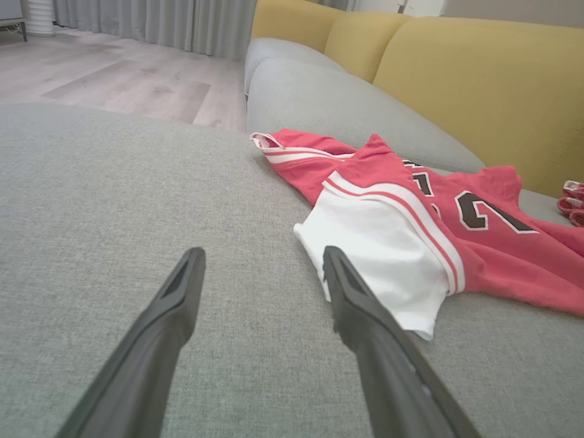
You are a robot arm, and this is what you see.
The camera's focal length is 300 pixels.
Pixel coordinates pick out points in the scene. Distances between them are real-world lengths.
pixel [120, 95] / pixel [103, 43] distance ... 164.9 centimeters
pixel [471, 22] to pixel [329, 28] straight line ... 172.8 centimeters
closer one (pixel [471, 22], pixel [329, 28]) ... pixel [471, 22]
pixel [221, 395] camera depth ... 13.8 centimeters
